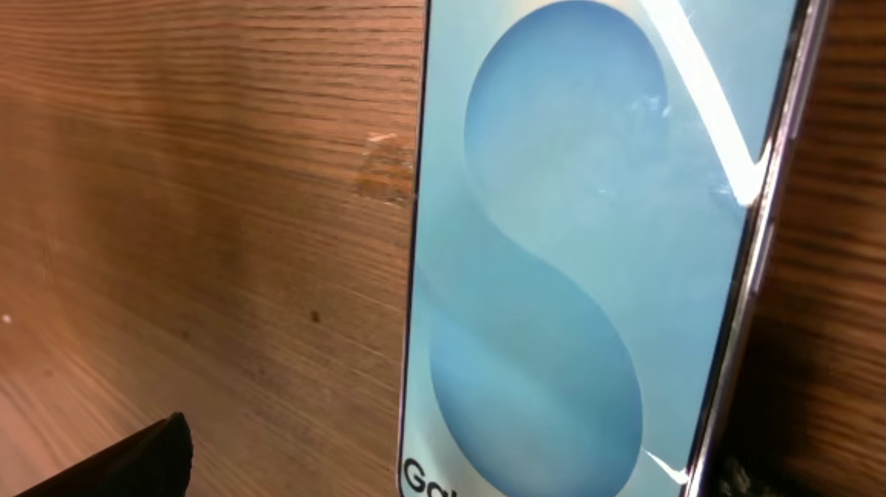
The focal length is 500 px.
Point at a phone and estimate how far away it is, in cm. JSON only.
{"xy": [614, 94], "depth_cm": 7.8}
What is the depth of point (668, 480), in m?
0.080
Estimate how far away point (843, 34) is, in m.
0.072
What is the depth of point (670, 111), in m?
0.073
